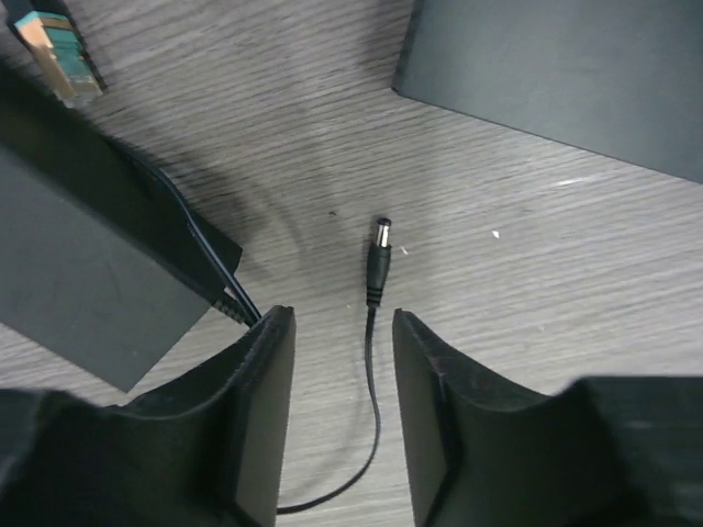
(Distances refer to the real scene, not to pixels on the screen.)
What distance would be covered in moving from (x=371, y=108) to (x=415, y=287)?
0.070 meters

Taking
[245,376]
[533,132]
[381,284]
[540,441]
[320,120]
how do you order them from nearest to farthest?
[540,441] < [245,376] < [533,132] < [320,120] < [381,284]

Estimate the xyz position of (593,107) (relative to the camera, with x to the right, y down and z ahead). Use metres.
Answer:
(0.066, -0.043, 0.117)

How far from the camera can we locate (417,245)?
0.535 feet

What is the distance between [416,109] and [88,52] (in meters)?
0.105

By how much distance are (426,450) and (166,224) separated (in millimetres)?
104

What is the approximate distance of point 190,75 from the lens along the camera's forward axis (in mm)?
136

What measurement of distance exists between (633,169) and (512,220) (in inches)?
1.73

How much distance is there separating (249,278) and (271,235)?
21 mm

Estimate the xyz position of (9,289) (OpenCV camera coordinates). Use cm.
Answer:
(-10.3, 0.7, 12.8)

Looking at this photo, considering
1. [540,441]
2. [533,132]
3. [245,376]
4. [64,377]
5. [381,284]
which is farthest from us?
[64,377]

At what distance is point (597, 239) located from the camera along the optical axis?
0.162m

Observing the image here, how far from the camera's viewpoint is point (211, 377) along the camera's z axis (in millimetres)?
85

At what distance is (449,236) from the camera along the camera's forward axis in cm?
16.1

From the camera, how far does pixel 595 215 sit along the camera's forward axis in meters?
0.157

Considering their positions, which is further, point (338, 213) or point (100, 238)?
point (338, 213)

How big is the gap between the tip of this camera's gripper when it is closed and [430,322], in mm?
47

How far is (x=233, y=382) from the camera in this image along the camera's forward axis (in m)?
0.082

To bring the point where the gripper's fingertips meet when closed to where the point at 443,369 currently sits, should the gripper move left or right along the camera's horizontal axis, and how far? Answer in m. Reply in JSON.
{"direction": "right", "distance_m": 0.022}

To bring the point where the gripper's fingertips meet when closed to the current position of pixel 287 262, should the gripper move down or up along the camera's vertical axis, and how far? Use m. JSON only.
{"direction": "up", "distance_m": 0.019}

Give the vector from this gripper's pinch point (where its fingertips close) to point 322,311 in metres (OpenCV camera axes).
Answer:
(-0.009, 0.000, 0.028)

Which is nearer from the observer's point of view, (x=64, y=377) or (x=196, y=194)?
(x=196, y=194)

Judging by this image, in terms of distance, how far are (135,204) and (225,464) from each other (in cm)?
9.7

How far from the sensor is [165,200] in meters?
0.145

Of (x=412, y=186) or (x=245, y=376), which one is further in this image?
(x=412, y=186)

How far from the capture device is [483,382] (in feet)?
0.268

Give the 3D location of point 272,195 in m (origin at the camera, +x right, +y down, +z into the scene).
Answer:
(-0.029, -0.025, 0.155)
